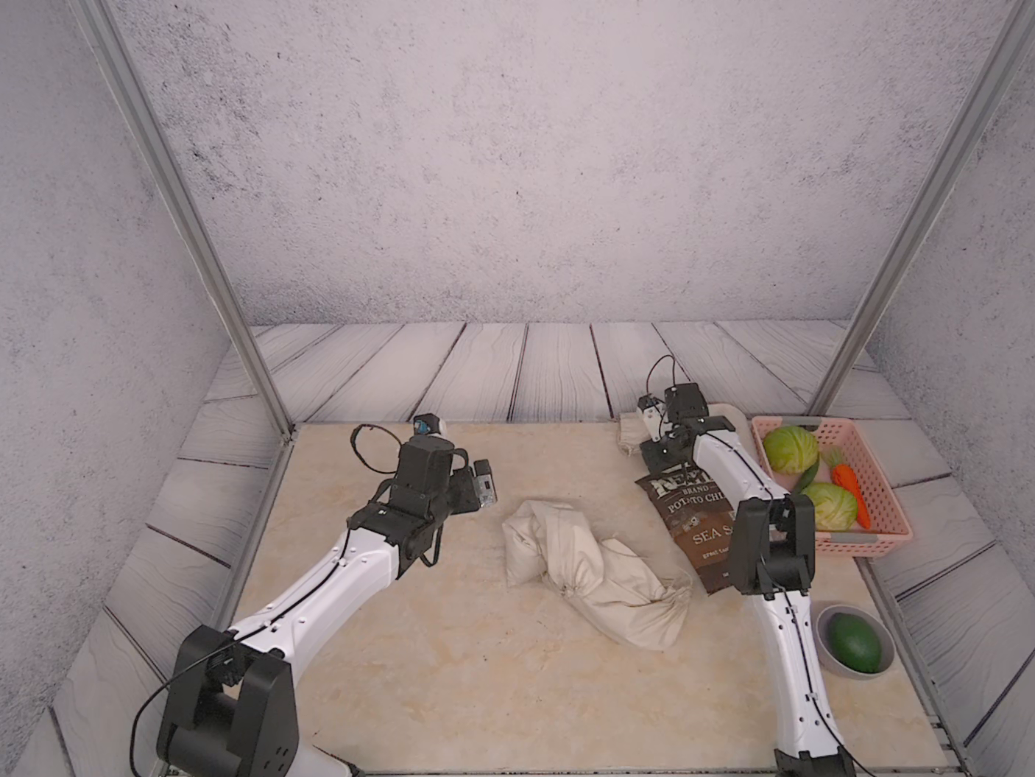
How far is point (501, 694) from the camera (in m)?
0.865
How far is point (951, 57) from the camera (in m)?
0.765
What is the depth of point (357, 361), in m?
1.144
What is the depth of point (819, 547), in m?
0.988
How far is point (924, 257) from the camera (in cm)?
92.8
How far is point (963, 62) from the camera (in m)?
0.769
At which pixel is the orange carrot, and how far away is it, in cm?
(843, 475), 110.1 cm
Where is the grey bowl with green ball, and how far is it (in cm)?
(856, 641), 84.8 cm
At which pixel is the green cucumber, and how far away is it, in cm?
(807, 476), 111.7 cm
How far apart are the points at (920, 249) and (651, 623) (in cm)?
77.1
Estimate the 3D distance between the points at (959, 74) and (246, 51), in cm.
99.0
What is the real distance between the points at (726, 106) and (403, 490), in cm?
72.1
